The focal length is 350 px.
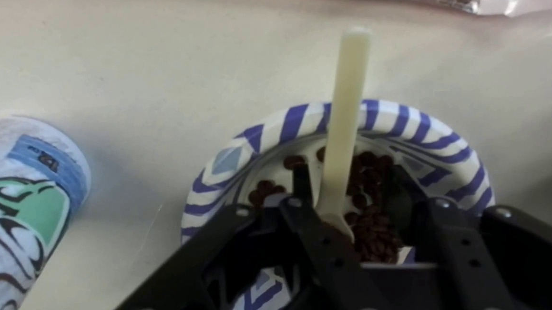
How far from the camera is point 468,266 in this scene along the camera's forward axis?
0.281 ft

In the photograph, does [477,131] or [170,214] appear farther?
[170,214]

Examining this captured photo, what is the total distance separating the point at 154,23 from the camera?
15.4cm

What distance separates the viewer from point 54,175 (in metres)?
0.155

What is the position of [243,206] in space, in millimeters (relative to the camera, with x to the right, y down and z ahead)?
(-11, 18, 121)

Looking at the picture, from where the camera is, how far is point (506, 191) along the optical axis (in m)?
0.196

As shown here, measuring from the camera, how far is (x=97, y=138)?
17.8cm

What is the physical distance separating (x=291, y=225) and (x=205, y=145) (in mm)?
86

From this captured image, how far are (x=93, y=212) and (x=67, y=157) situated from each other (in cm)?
4.3

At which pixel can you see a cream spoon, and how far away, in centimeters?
[347, 105], 13.0 centimeters

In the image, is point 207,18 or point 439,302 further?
point 207,18

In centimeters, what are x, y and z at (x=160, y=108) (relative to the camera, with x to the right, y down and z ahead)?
(-5.6, -2.3, 17.2)

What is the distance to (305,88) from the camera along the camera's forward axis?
0.168 meters

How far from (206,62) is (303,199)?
8.0cm

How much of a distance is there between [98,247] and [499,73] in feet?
0.777

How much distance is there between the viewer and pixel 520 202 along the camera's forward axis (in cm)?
19.9

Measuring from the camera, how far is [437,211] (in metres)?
0.120

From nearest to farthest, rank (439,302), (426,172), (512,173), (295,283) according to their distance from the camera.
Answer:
(439,302) → (295,283) → (426,172) → (512,173)
